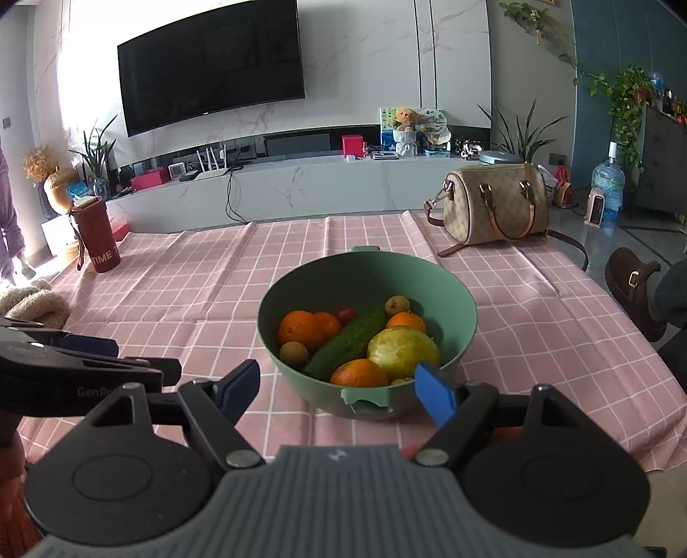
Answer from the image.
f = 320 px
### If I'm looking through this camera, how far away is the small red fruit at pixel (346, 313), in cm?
Its depth is about 35.3 cm.

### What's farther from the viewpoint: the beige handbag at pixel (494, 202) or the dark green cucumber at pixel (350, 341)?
The farther one is the beige handbag.

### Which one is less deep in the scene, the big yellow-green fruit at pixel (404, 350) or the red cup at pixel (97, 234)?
The big yellow-green fruit, it seems.

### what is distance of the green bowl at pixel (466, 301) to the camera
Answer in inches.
It's roughly 10.9 in from the lens.

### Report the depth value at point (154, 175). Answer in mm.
It's 1754 mm away.

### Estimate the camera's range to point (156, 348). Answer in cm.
About 35.5 cm from the camera.

